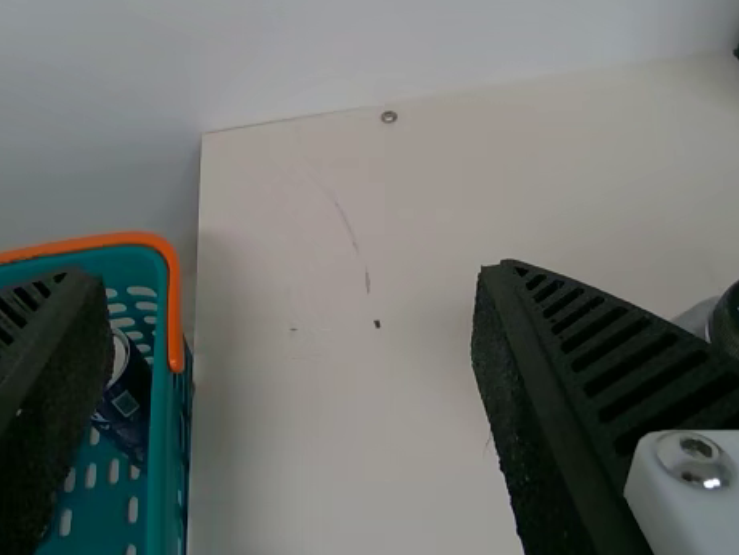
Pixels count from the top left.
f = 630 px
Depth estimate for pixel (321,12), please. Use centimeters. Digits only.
47.7

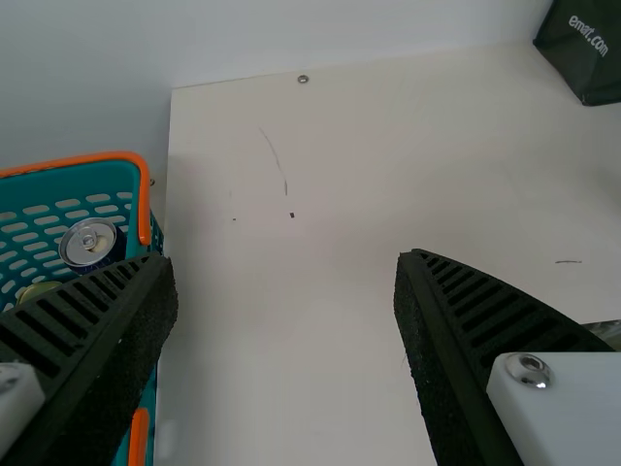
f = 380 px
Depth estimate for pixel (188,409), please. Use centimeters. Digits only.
29.2

